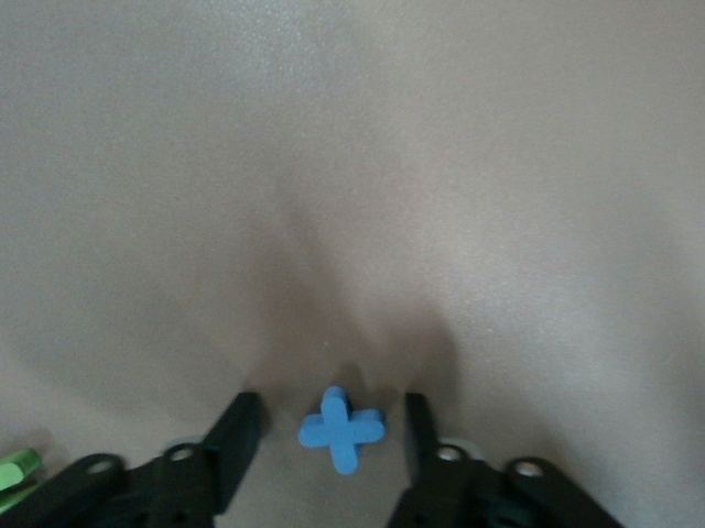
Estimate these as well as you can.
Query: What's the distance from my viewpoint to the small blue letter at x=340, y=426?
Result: It's about 14.0 centimeters away.
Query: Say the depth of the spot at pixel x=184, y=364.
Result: 14.7 centimeters, roughly.
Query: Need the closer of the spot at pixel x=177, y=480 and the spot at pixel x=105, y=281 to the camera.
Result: I'd say the spot at pixel x=177, y=480.
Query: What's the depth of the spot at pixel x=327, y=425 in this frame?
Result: Maybe 14.0 centimeters.
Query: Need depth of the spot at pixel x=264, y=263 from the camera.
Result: 14.1 centimeters, roughly.
